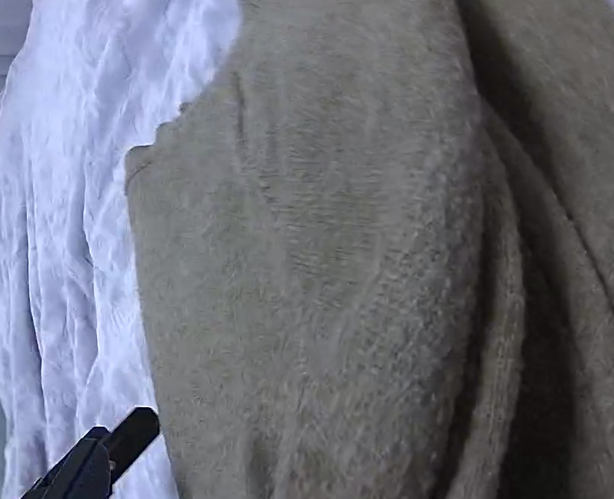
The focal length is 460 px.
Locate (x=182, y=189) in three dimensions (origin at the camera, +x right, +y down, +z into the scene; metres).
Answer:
(-0.056, -0.028, 0.205)

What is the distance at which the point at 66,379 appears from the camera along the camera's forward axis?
53.1 cm

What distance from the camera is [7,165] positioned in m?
1.02

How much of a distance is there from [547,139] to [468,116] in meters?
0.03

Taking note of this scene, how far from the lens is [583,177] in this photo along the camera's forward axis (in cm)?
9.9

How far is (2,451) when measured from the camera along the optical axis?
1.00 metres

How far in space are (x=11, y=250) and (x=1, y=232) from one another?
110mm

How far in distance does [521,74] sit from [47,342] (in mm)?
731

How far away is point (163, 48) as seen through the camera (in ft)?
0.88

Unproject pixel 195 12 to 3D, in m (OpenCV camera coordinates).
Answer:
(-0.055, -0.133, 0.225)

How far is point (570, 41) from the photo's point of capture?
97mm

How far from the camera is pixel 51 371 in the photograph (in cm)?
61.8

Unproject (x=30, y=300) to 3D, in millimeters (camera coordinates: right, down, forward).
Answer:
(-528, 83, 768)

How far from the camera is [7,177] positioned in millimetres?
999

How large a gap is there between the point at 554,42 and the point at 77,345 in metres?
0.53

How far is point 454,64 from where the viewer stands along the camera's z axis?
95mm
